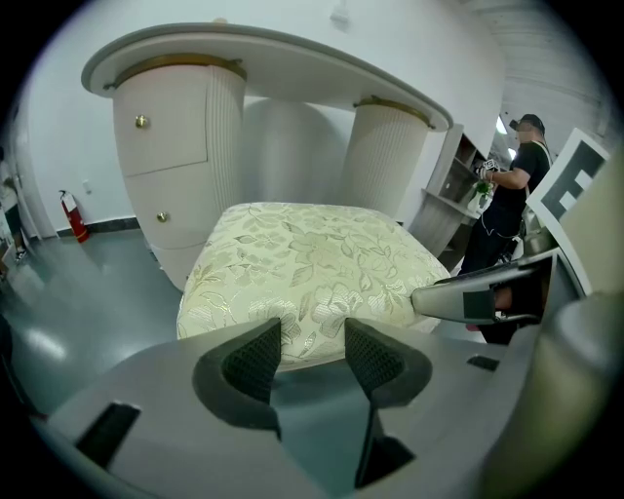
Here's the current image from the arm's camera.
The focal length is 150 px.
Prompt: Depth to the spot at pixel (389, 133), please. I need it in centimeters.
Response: That's 39.5 cm.

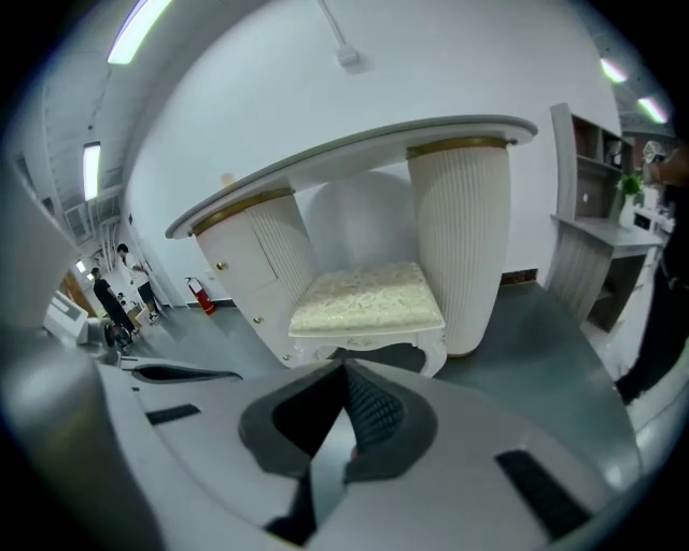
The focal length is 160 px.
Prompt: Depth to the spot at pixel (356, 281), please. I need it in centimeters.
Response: That's 43.6 cm.

